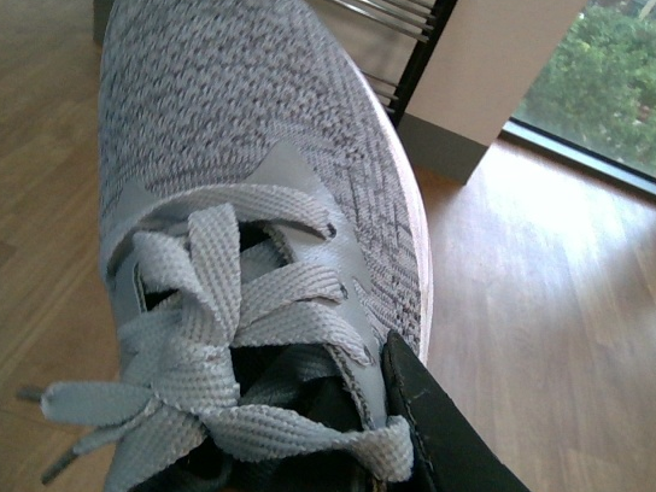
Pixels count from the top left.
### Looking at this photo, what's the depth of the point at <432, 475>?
0.062 m

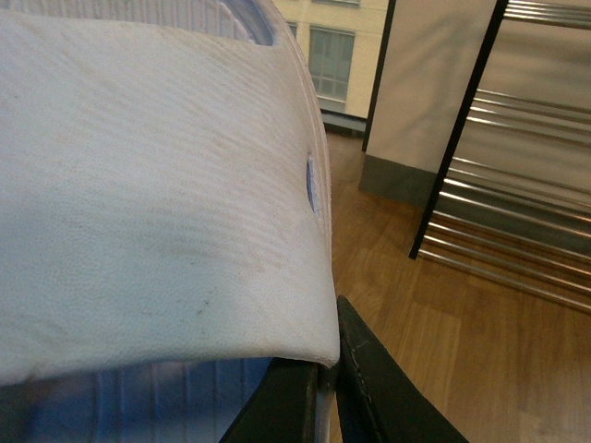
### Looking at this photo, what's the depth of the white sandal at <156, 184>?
0.063 m

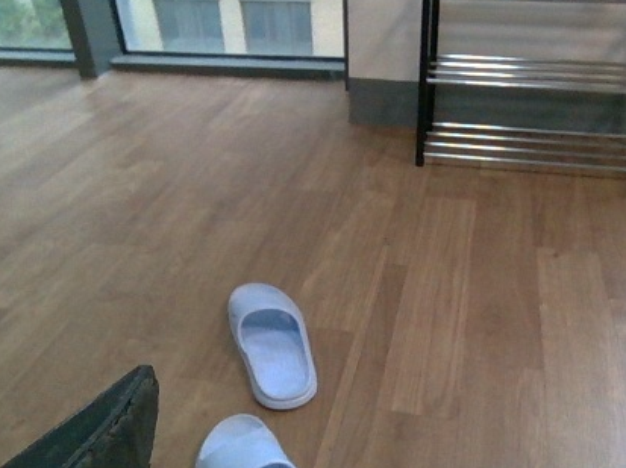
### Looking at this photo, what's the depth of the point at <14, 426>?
0.757 m

